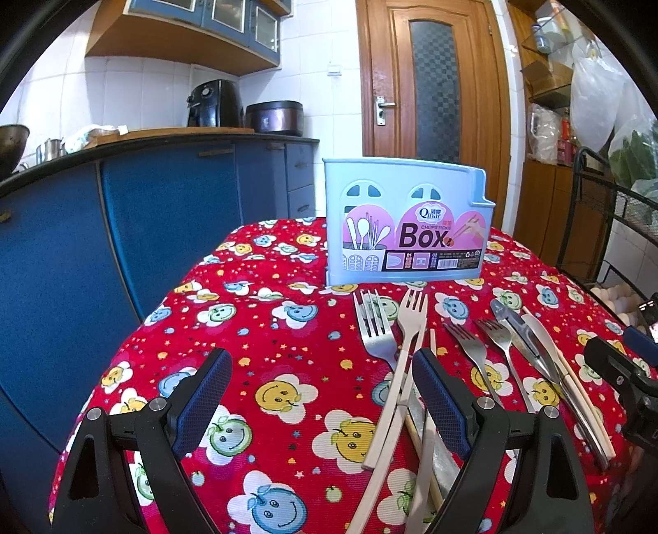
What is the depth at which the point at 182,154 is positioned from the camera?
1.641ft

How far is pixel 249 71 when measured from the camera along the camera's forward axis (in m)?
1.142

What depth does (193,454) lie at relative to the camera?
106 mm

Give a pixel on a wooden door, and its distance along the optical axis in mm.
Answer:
(435, 82), 976 mm

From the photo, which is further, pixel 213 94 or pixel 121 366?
pixel 213 94

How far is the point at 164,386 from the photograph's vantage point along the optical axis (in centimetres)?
14.5

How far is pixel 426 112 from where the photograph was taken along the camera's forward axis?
108.6 centimetres

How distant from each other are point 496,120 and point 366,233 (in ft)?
4.742

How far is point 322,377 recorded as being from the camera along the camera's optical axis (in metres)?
0.165

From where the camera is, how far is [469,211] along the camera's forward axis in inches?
8.93

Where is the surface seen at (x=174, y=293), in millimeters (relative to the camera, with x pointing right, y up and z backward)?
(-184, -14, -273)

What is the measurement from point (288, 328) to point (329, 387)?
2.62 inches

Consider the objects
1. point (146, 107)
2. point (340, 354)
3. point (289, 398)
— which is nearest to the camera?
point (289, 398)

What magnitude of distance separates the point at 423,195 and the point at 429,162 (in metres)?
0.033

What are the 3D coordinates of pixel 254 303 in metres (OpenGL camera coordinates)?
(-0.066, -0.021, -0.236)

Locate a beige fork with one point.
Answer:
(405, 362)

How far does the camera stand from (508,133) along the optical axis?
3.158ft

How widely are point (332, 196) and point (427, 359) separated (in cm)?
17.9

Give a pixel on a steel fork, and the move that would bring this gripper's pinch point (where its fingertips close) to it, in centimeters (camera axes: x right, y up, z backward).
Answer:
[375,328], offset (4.3, -0.4, -7.4)

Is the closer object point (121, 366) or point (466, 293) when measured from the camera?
point (121, 366)
